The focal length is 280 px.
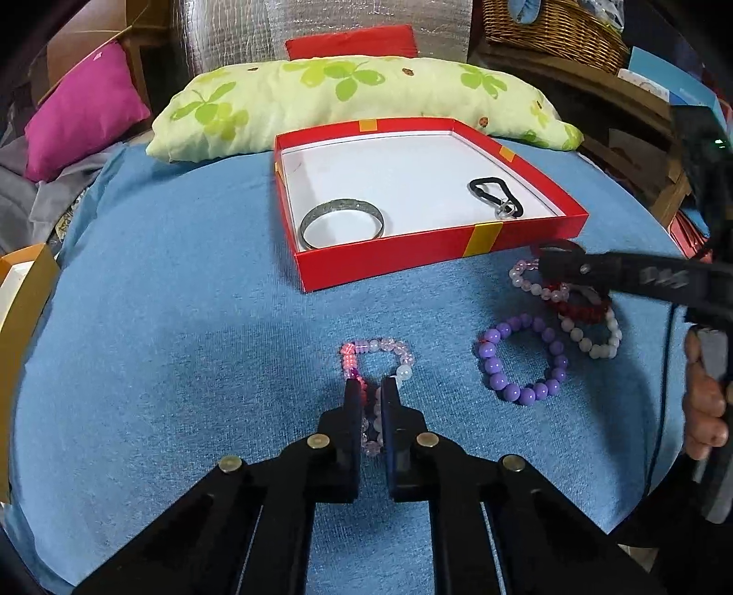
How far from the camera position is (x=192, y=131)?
0.890 ft

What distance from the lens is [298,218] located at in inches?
8.49

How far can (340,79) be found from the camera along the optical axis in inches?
11.55

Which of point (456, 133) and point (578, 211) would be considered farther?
point (456, 133)

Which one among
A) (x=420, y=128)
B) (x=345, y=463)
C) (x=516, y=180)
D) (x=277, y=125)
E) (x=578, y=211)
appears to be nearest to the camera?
(x=345, y=463)

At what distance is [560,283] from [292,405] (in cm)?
19.1

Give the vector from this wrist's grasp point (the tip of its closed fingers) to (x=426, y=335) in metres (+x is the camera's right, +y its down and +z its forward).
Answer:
(0.034, -0.023, 0.024)

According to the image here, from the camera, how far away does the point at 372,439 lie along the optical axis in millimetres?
123

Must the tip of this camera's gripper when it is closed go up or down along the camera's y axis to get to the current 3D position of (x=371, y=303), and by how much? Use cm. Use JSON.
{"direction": "up", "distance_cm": 4.1}

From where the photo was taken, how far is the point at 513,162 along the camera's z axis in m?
0.264

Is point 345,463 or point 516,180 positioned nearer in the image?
point 345,463

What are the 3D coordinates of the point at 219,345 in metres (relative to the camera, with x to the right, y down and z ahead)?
(-0.087, 0.019, 0.151)

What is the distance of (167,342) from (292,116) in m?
0.329

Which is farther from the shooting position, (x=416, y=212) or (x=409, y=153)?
(x=409, y=153)

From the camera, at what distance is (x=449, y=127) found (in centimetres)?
34.4

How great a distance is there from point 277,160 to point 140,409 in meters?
0.247

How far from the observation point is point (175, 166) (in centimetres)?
33.8

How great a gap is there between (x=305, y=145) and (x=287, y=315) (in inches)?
10.80

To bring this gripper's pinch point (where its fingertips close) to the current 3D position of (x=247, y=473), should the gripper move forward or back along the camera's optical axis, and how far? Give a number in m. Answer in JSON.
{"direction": "back", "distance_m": 0.067}

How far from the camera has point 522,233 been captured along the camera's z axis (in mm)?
183

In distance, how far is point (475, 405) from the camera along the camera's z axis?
0.429 ft

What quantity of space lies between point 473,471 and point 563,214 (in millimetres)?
275

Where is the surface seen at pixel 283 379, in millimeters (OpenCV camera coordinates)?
(-43, 34, 139)

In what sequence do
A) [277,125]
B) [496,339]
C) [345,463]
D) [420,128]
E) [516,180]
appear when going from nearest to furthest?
[345,463]
[496,339]
[516,180]
[277,125]
[420,128]

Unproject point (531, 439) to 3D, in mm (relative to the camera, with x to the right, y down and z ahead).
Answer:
(87, 66, 118)

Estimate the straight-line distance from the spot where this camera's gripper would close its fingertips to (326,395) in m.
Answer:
0.021
